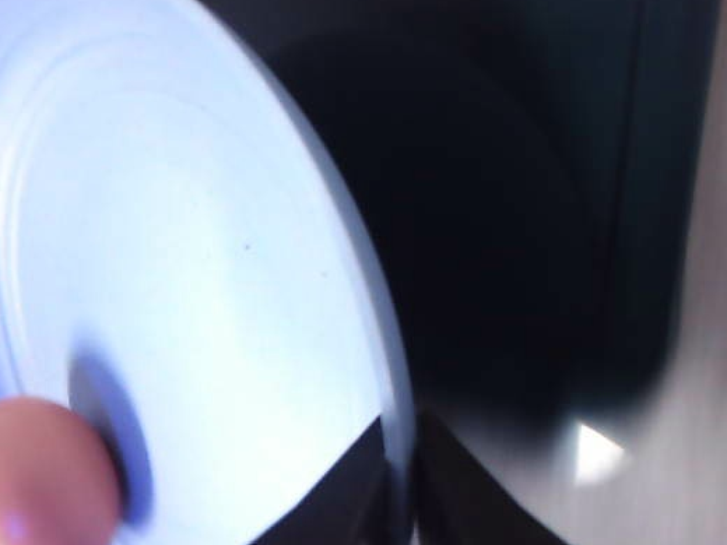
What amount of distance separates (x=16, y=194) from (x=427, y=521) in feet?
0.53

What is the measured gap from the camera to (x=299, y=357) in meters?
0.14

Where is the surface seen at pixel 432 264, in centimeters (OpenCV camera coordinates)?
(1.6, -0.2, 14.9)

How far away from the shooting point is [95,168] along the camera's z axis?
171mm

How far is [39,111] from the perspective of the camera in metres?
0.17

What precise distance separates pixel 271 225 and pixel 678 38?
0.09m

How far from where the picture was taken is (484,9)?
5.23 inches

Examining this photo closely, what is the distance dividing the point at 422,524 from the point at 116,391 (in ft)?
0.40

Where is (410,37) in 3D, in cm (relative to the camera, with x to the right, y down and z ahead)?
(1.1, -5.3, 14.4)

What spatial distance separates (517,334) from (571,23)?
0.213ft

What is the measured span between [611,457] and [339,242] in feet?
0.26

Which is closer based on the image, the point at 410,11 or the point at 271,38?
the point at 410,11

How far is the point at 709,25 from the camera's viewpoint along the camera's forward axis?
0.11 metres

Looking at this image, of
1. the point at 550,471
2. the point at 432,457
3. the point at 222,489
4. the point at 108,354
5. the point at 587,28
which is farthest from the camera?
the point at 108,354

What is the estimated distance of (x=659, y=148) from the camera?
11.4 centimetres

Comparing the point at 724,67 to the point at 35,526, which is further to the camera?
the point at 35,526

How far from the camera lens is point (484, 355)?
144mm

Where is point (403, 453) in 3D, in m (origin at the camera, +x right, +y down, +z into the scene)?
(0.007, 0.030, 0.104)

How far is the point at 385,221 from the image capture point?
0.16 m

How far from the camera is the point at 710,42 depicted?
10.8cm

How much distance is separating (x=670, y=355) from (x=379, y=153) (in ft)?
0.26

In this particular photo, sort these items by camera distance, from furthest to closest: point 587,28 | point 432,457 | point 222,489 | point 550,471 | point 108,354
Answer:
point 108,354 > point 222,489 > point 550,471 > point 587,28 > point 432,457

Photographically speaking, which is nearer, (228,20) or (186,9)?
(186,9)
